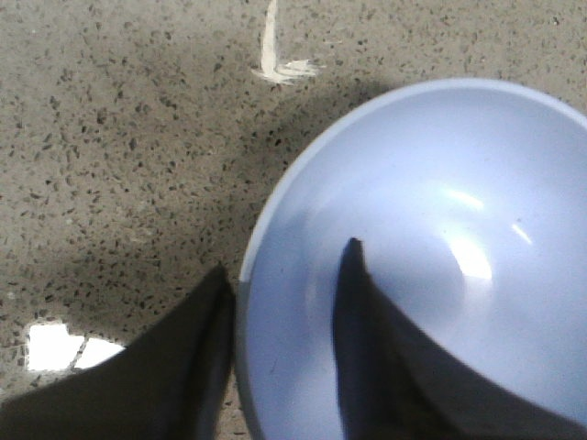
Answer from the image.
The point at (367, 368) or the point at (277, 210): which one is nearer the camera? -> The point at (367, 368).
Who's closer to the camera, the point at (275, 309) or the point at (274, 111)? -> The point at (275, 309).
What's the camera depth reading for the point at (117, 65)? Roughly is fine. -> 16 cm.
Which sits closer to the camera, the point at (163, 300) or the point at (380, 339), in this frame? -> The point at (380, 339).
